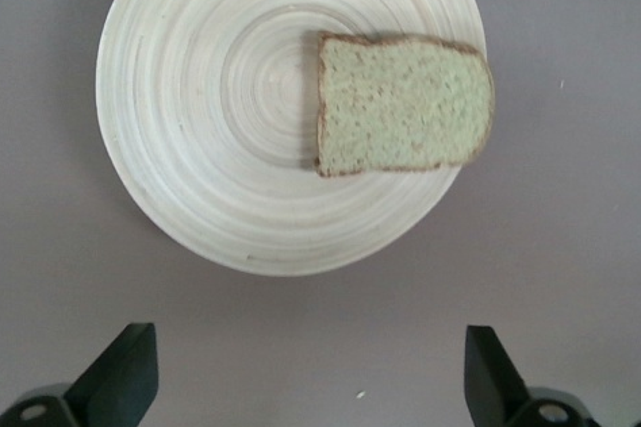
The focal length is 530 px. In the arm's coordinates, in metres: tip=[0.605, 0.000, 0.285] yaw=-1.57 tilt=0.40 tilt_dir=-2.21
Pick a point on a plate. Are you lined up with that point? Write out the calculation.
Plate: at (204, 99)
Where the gripper would land: (216, 135)
Error right in the image ~ -0.007 m
Error up in the image ~ 0.029 m
Image right, in the arm's axes = (cos(yaw), sin(yaw)) = (cos(-1.57), sin(-1.57)) = (0.001, -1.000)
Image up, in the arm's axes = (-sin(yaw), cos(yaw)) = (1.000, 0.001)
Move = error right * image right + error up * image up = -0.007 * (0.001, -1.000) + 0.029 * (1.000, 0.001) = (0.029, 0.007) m
Target = tip + move = (0.605, 0.000) + (0.029, 0.007) = (0.634, 0.007) m
Distance to move = sqrt(0.029**2 + 0.007**2) = 0.030 m
Lined up (within 0.02 m)? 0.030 >= 0.02, so no
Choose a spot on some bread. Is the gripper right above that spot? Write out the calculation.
Bread: at (403, 104)
Where the gripper would land: (216, 135)
Error right in the image ~ 0.147 m
Error up in the image ~ 0.017 m
Image right, in the arm's axes = (cos(yaw), sin(yaw)) = (cos(-1.57), sin(-1.57)) = (0.001, -1.000)
Image up, in the arm's axes = (-sin(yaw), cos(yaw)) = (1.000, 0.001)
Move = error right * image right + error up * image up = 0.147 * (0.001, -1.000) + 0.017 * (1.000, 0.001) = (0.017, -0.147) m
Target = tip + move = (0.605, 0.000) + (0.017, -0.147) = (0.622, -0.147) m
Distance to move = sqrt(0.017**2 + (-0.147)**2) = 0.148 m
Lined up (within 0.02 m)? 0.148 >= 0.02, so no
